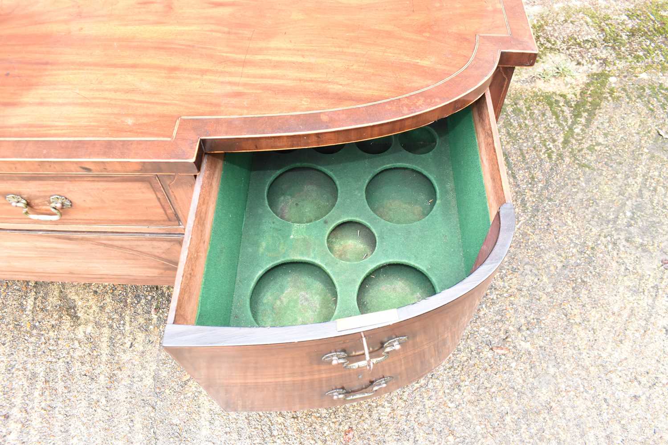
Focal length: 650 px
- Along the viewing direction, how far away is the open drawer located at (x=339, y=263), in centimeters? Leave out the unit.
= 93.7
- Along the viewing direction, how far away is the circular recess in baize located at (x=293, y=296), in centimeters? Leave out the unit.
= 95.6
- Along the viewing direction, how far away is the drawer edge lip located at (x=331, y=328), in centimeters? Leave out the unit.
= 68.6
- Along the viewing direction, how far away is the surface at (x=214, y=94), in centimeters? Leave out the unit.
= 85.8
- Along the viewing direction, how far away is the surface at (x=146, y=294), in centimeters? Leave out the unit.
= 117.4
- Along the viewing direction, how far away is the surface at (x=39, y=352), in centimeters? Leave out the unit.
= 111.1
